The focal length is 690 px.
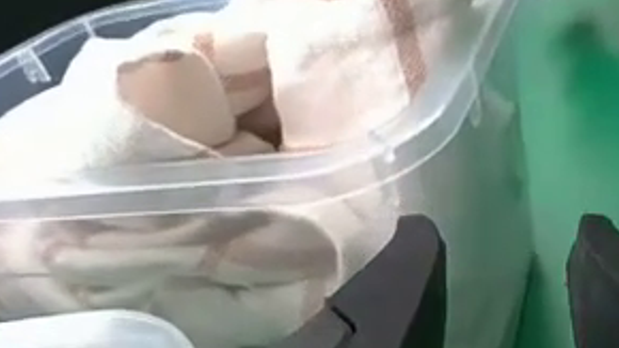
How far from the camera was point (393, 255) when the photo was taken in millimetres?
88

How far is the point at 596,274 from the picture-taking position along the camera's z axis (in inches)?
3.26

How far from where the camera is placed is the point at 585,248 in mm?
88

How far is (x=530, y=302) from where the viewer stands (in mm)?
269

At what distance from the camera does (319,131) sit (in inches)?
6.33

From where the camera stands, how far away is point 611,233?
0.091m
